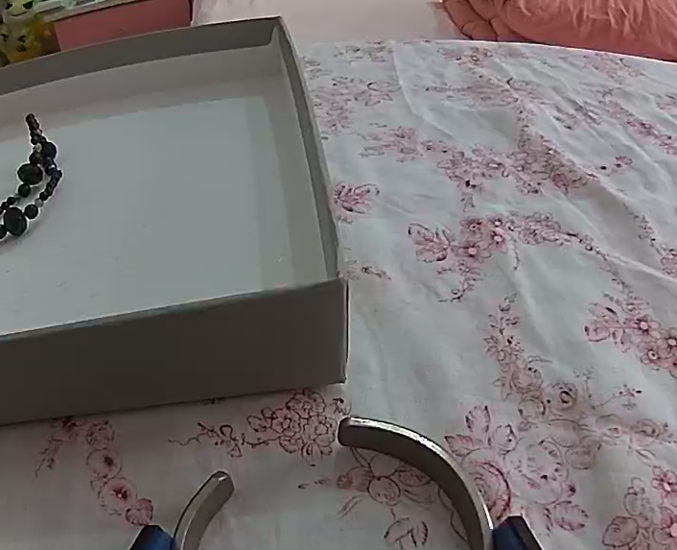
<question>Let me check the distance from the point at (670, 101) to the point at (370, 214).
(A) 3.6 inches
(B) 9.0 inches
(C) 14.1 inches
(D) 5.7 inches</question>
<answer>B</answer>
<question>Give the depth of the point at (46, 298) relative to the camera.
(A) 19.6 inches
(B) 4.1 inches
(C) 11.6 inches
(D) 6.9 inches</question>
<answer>D</answer>
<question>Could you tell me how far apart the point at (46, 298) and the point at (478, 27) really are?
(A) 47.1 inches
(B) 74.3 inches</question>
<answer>A</answer>
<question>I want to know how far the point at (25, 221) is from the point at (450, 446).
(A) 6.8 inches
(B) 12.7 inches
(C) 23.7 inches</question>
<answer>A</answer>
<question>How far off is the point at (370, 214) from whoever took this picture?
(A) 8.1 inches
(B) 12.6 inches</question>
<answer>A</answer>
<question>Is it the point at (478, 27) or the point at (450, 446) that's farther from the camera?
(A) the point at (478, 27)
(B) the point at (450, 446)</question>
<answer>A</answer>
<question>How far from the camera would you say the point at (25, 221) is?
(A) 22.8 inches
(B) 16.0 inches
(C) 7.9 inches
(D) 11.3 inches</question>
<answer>C</answer>
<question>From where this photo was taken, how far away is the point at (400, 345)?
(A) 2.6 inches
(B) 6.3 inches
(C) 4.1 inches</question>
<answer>B</answer>
